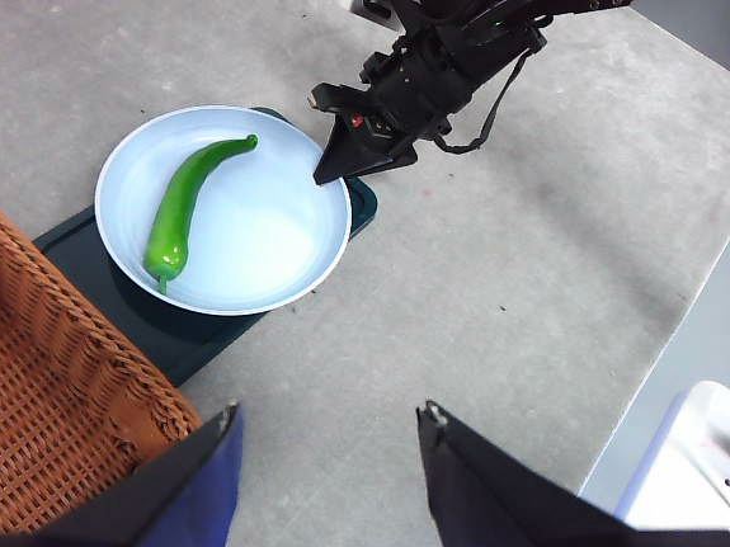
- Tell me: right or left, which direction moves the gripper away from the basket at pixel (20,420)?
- Right.
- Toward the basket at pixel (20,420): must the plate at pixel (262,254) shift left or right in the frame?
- Left.
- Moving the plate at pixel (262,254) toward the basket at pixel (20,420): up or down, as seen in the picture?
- Down.
